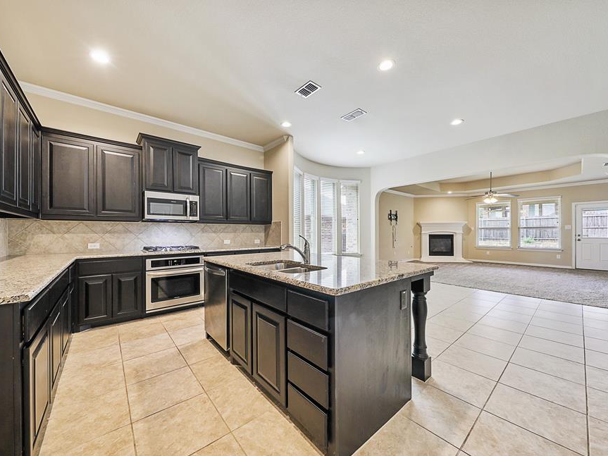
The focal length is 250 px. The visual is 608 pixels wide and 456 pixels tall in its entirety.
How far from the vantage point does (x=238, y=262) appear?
219cm

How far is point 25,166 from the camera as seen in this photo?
2349 mm

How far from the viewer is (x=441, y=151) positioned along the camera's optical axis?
561 centimetres

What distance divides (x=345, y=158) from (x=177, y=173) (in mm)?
3851

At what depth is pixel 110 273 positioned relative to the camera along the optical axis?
9.78 feet

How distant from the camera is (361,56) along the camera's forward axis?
2570 mm

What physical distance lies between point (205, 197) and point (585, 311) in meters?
6.02

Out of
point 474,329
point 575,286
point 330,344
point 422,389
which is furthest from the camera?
point 575,286

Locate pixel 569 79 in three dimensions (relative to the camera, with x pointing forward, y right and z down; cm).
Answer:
(305, 307, -172)

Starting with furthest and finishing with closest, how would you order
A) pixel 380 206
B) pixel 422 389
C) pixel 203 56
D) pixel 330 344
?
pixel 380 206
pixel 203 56
pixel 422 389
pixel 330 344

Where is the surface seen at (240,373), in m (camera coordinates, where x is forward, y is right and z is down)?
(2.09, -0.53, 1.21)

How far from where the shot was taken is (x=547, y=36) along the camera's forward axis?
2362 millimetres

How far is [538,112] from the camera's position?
151 inches

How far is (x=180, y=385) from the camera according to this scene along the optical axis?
193 cm

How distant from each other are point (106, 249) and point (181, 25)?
2.93 meters

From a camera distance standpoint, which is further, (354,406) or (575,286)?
(575,286)

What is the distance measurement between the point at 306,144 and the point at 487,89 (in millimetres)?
2911

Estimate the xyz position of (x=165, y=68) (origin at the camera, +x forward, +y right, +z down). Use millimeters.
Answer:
(2690, -1481, -1701)

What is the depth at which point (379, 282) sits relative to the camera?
143cm

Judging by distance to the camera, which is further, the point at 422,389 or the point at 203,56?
the point at 203,56

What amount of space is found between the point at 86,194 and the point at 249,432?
10.8ft

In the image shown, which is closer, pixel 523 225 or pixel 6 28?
pixel 6 28

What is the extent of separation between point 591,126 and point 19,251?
312 inches
